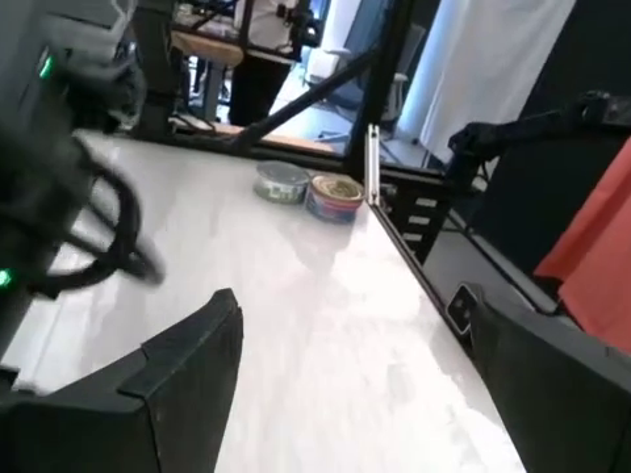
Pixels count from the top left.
Operator: From where this photo was taken, how far away is the spot at <583, 30>?
[A] 3.5 m [B] 2.1 m
Robot: B
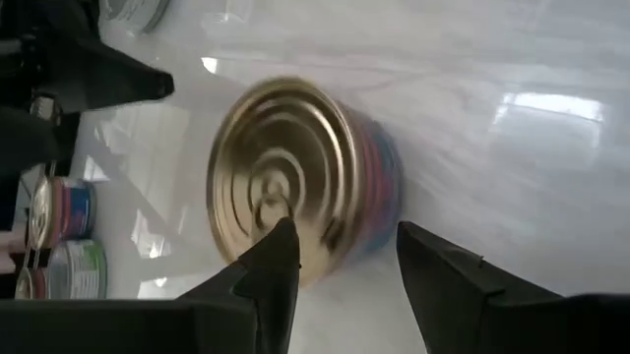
Operator: From where this photo was taken, how far away is the spot at <553, 238>? (in m)
Robot: 0.1 m.
